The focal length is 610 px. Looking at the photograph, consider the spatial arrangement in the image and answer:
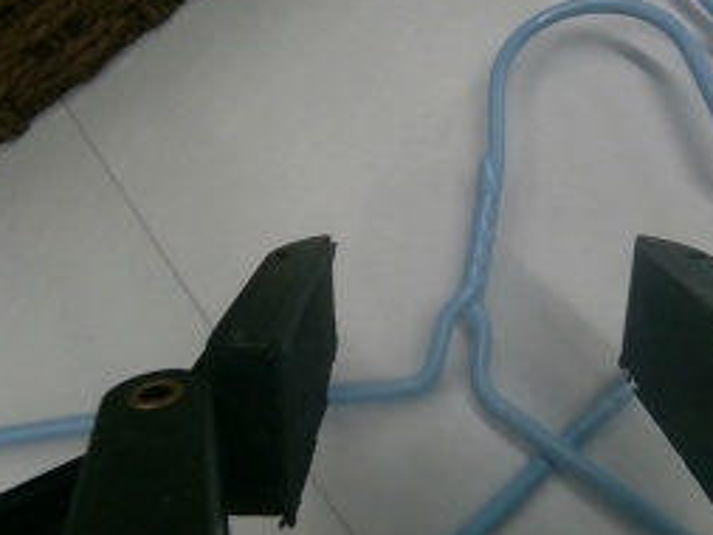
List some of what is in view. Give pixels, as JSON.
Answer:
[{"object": "blue hanger", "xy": [480, 235]}]

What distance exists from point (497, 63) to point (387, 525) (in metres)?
0.114

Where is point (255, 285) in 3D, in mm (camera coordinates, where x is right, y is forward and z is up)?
(-13, 86, -2)

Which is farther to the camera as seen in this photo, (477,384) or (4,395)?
(4,395)

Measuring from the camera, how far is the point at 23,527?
0.066 m

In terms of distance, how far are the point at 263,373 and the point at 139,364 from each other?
0.096m

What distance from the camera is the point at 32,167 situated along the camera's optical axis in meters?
0.186

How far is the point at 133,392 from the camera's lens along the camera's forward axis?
0.228 feet

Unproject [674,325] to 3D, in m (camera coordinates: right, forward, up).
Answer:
(0.044, 0.081, -0.008)

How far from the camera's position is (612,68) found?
0.483 feet

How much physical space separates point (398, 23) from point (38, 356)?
0.129 meters

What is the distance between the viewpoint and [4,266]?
0.177m

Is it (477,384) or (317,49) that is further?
(317,49)

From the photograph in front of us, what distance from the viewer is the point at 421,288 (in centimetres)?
14.3

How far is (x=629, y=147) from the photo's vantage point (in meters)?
0.140

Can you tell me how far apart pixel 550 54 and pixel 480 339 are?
7.7 centimetres

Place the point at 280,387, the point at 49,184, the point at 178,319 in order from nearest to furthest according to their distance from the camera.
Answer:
1. the point at 280,387
2. the point at 178,319
3. the point at 49,184

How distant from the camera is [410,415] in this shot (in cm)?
13.5
